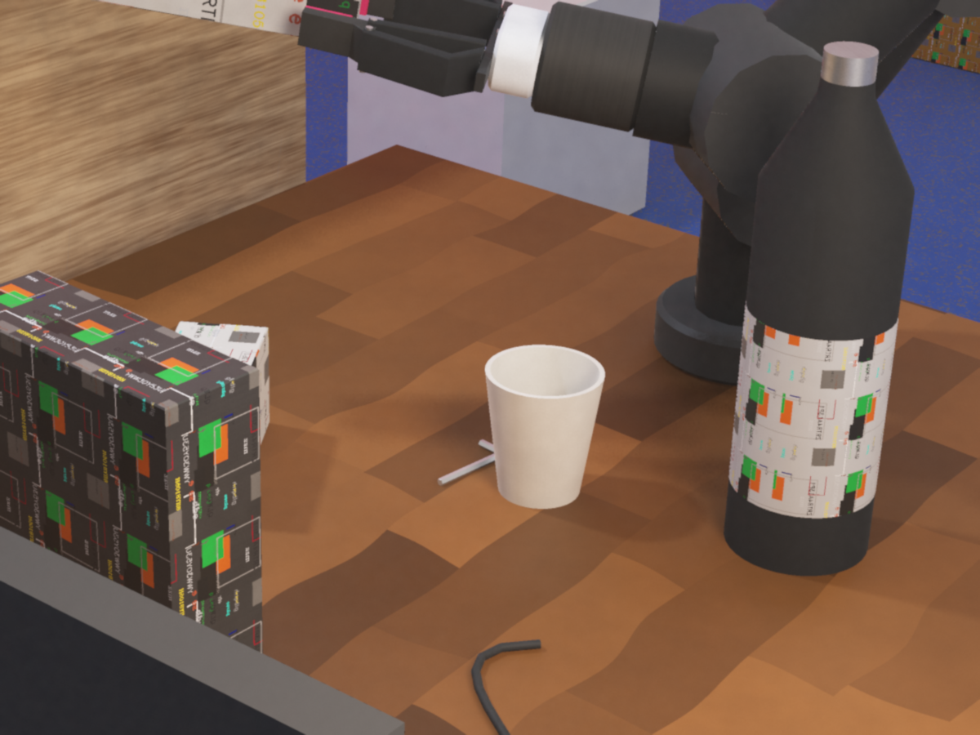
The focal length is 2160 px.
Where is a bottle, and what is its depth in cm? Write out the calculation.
Position in the image: (819, 329)
Edge pixels: (797, 575), (850, 41)
Size in pixels = √((850 - 797)² + (575 - 41)²) = 537 px
Real size ≈ 31.7 cm
Distance = focal length · real size / size in pixels = 2160 · 31.7 / 537 = 127.5 cm
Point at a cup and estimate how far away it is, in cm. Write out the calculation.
Position in the image: (542, 425)
Edge pixels: (545, 345), (545, 508)
Size in pixels = 508 - 345 = 163 px
Real size ≈ 10.3 cm
Distance = focal length · real size / size in pixels = 2160 · 10.3 / 163 = 136.5 cm
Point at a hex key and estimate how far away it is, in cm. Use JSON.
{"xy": [470, 466], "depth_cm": 138.1}
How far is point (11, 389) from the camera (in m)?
1.08
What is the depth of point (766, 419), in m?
1.25
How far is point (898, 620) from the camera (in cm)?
124.5
